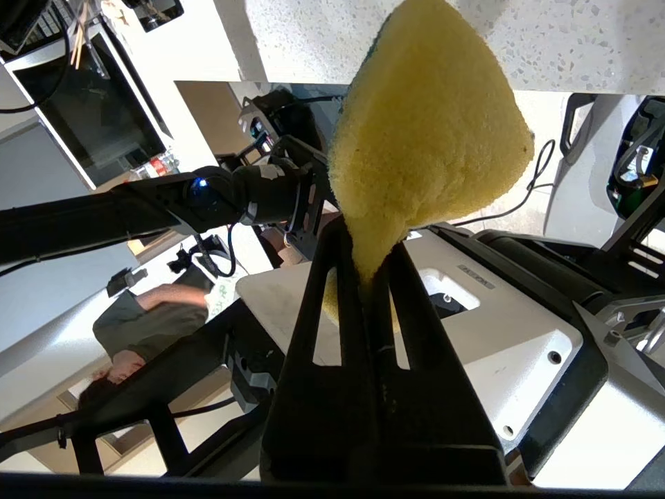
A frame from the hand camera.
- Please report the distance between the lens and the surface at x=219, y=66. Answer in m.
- 0.653 m
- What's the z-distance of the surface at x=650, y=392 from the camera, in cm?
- 33.7 cm
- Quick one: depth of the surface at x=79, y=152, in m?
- 1.259 m
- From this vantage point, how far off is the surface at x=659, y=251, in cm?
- 78.7 cm
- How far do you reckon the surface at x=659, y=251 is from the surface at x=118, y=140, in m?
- 1.360 m
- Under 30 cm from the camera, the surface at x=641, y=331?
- No
